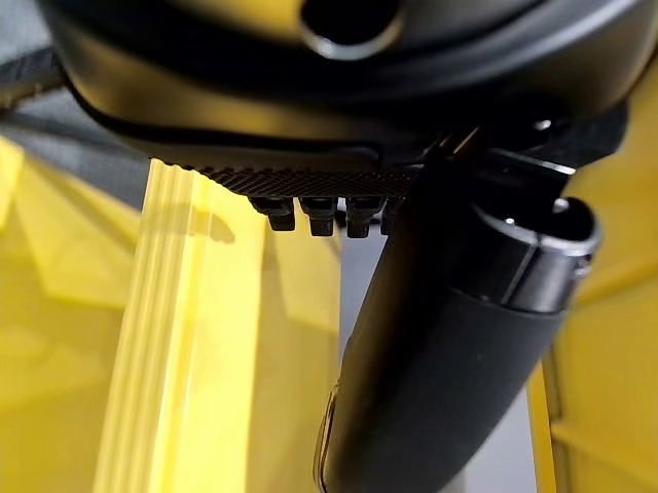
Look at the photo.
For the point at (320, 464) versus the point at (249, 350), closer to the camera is the point at (320, 464).
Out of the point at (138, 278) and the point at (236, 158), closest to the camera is the point at (236, 158).
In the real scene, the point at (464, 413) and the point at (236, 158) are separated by 0.077 metres, point to point.
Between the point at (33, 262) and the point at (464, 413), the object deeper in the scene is the point at (33, 262).
